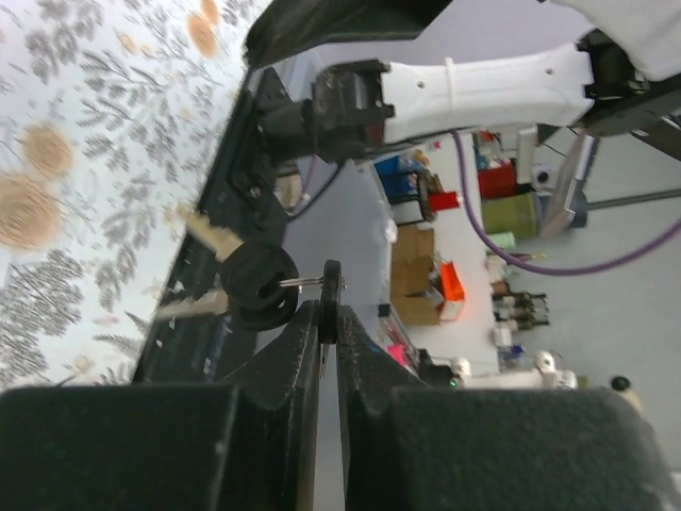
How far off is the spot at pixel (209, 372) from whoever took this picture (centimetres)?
I'd say 35.0 cm.

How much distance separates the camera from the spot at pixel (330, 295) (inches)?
That's 5.0 in.

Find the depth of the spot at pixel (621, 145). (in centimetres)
Roughly 273.2 cm.

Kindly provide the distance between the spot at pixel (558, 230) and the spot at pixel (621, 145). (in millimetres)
Estimated: 2606 mm.

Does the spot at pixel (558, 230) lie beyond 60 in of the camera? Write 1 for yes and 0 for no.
0

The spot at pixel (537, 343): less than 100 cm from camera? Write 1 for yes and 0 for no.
0

